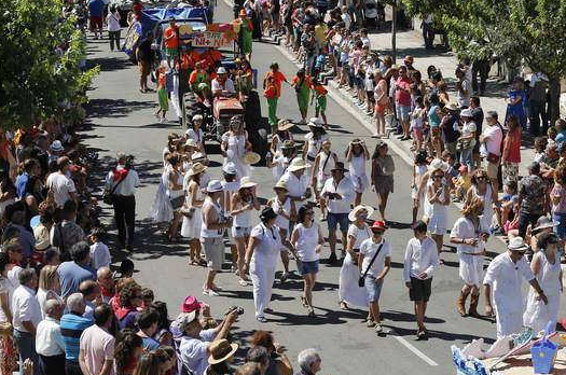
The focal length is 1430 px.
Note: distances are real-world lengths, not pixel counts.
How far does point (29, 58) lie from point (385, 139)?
10.8 m

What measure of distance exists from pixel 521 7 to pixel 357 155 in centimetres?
605

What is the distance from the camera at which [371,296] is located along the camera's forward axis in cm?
1763

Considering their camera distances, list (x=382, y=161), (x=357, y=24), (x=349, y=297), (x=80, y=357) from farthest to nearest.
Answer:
(x=357, y=24) → (x=382, y=161) → (x=349, y=297) → (x=80, y=357)

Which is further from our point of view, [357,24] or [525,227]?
[357,24]

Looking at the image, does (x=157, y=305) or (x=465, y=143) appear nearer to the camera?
(x=157, y=305)

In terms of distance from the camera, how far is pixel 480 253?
18234 millimetres

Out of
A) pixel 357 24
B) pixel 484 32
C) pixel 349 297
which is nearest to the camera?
pixel 349 297

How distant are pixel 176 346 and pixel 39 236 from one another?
4.41 m

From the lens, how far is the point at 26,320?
15.0 meters

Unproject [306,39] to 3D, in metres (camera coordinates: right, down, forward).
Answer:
(0.56, -3.50, 33.87)

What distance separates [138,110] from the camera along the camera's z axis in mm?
32352

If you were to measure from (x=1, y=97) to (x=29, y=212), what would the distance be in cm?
161

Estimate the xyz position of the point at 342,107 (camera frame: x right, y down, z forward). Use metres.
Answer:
(1.34, -1.81, 32.28)

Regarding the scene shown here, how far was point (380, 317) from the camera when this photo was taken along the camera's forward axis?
18085mm

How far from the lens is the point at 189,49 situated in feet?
100

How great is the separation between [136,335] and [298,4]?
90.5ft

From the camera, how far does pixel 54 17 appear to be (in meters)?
20.2

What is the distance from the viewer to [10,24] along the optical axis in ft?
63.3

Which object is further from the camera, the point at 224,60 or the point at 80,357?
the point at 224,60

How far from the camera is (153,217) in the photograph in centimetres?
2218

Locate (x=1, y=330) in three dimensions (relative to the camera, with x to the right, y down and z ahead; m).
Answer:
(-3.02, 1.53, 15.47)

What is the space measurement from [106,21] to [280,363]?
1245 inches
